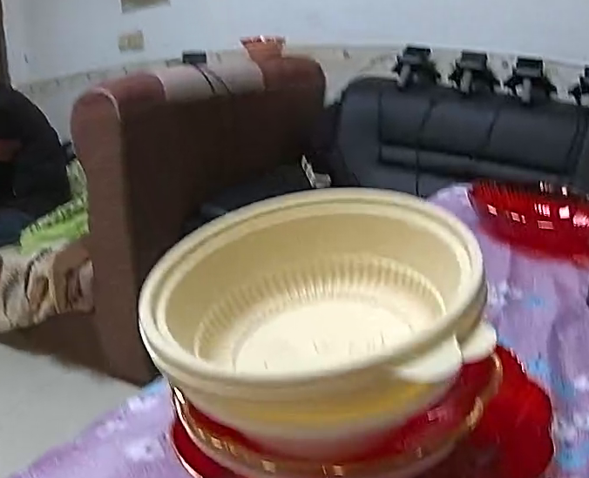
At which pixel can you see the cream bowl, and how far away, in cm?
(x=314, y=307), 28cm
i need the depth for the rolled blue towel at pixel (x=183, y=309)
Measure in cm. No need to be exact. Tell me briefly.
This photo doesn't show any rolled blue towel.
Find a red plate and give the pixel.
(x=514, y=429)
